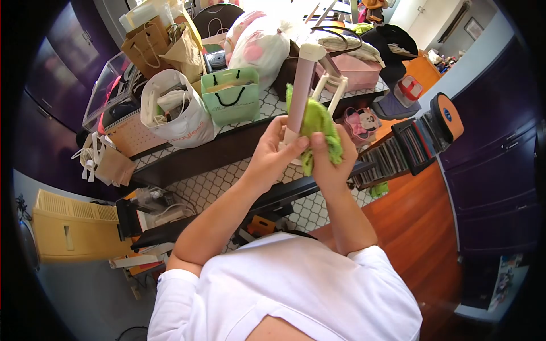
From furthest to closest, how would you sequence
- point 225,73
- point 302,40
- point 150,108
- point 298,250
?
point 302,40, point 225,73, point 150,108, point 298,250

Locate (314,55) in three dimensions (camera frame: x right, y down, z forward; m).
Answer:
(0.034, -0.114, 0.156)

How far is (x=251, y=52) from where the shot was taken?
1.222ft

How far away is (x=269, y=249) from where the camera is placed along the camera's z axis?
9.87 inches

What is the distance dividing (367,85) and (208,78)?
1.971ft

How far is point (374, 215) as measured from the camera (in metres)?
1.373

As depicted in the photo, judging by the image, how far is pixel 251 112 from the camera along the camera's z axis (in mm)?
494

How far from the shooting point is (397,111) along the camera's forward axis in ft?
2.558

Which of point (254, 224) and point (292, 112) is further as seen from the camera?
point (254, 224)

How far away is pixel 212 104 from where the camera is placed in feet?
1.388

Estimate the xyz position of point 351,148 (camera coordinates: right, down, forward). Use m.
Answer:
(0.089, -0.019, 0.212)

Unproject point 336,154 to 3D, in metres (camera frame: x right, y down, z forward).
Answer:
(0.067, -0.012, 0.210)

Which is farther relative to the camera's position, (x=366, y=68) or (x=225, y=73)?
(x=366, y=68)

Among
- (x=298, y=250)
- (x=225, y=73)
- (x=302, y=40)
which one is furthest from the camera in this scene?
(x=302, y=40)

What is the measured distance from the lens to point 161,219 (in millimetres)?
702

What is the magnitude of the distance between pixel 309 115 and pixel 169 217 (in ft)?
2.719

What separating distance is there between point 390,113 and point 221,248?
3.133ft

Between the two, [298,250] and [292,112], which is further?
[298,250]

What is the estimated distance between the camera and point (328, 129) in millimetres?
198

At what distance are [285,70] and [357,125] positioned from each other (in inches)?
16.12

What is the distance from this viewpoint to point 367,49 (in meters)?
0.547

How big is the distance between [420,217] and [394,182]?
18.31 inches

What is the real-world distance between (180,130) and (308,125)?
318 millimetres
